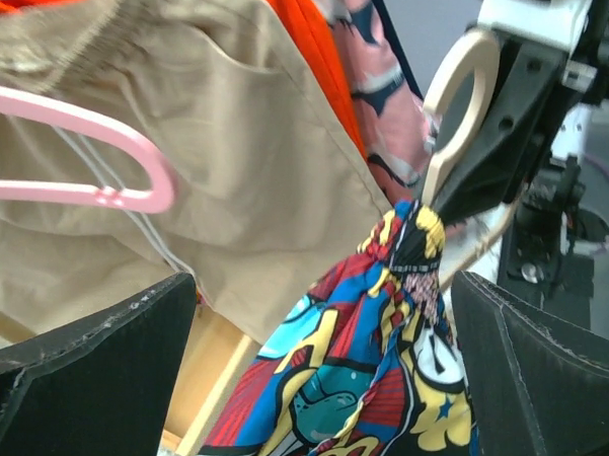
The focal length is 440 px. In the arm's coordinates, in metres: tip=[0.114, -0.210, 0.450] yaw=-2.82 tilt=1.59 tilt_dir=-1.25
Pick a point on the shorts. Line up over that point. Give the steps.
Shorts: at (369, 374)
Spot straight below the gripper: (358, 373)
Gap right in the image ≈ 0.004 m
Gap up in the image ≈ 0.002 m
Image right, in the arm's axes = (cos(yaw), sin(yaw)) = (cos(-2.82), sin(-2.82)) = (-0.949, -0.316)
Image up, in the arm's axes = (-sin(yaw), cos(yaw)) = (0.316, -0.949)
Move = gap right * image right + gap up * image up = 0.004 * (-0.949, -0.316) + 0.002 * (0.316, -0.949) = (-0.003, -0.003) m
New position = tip + move = (0.114, -0.210) + (-0.003, -0.003) = (0.111, -0.213) m
Length of the move = sqrt((-0.003)^2 + (-0.003)^2) = 0.004 m
Lined up to begin with (within 0.02 m)? 0.004 < 0.02, so yes
